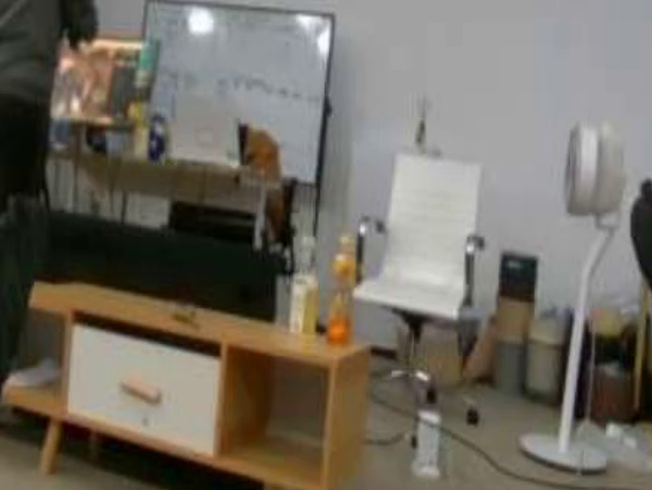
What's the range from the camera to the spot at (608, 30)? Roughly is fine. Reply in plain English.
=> Its depth is about 14 feet.
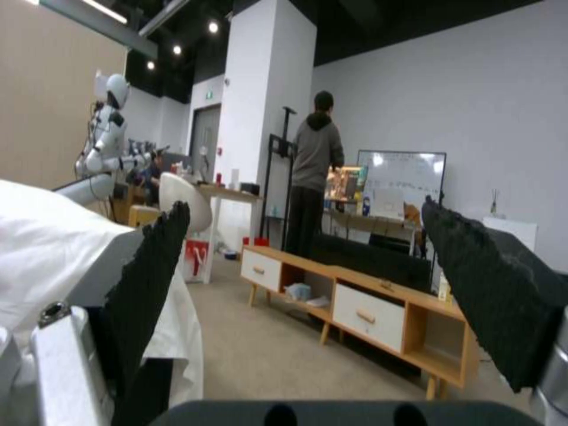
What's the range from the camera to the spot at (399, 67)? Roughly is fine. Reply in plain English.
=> Its depth is about 16 feet.
